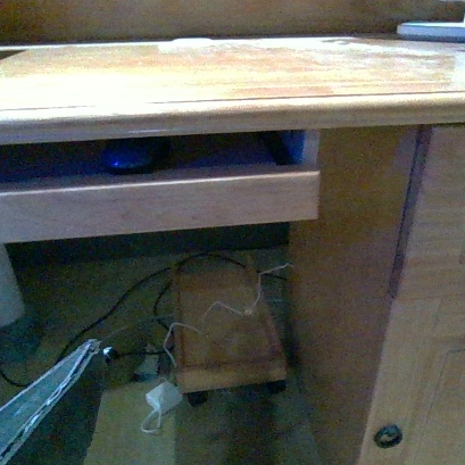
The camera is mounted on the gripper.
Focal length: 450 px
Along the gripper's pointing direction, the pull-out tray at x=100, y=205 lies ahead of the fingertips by 26.5 centimeters.
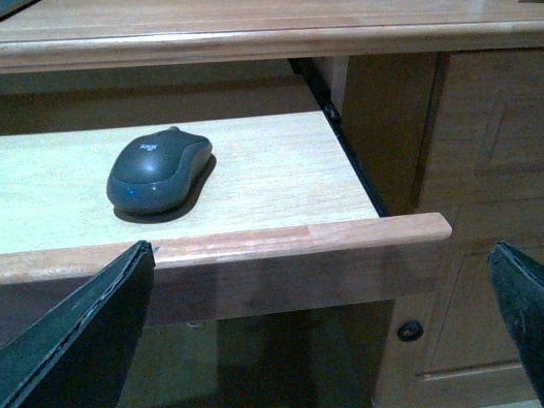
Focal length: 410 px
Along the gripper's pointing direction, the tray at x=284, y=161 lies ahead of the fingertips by 20.5 centimeters.
